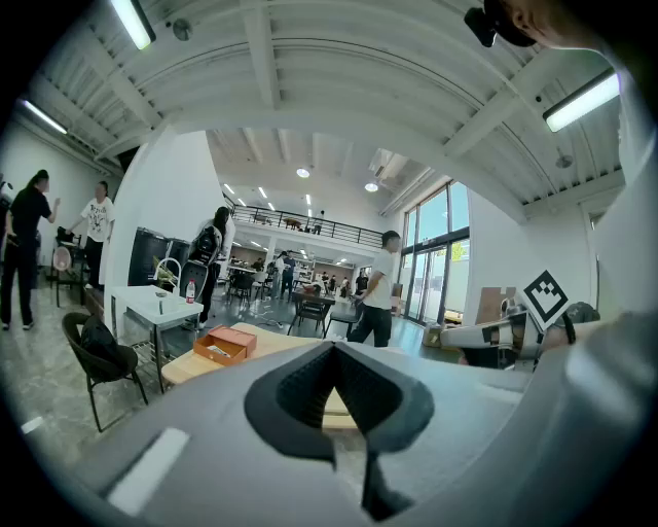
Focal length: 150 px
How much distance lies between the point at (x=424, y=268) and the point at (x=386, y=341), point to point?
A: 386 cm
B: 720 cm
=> A
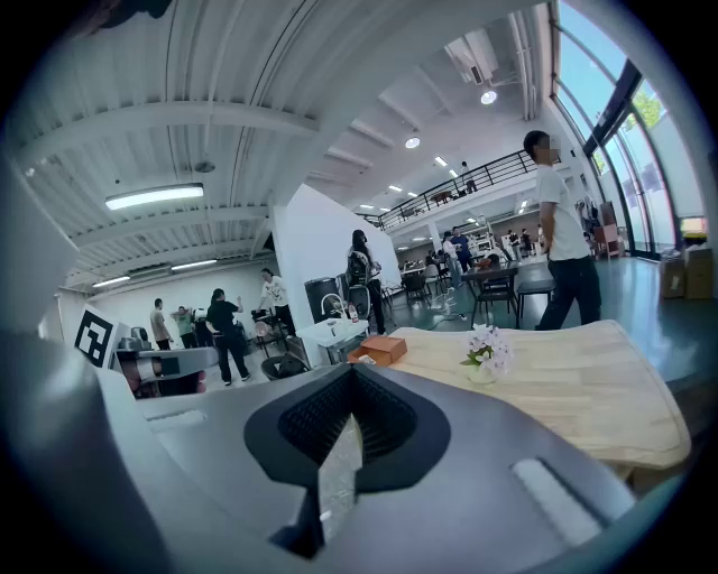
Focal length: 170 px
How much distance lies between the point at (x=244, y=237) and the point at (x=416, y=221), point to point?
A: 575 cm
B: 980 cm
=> A
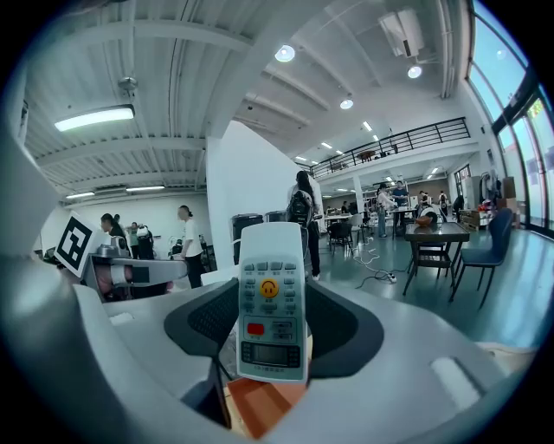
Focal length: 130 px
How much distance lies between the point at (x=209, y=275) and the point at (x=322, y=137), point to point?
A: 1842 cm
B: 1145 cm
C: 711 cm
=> C
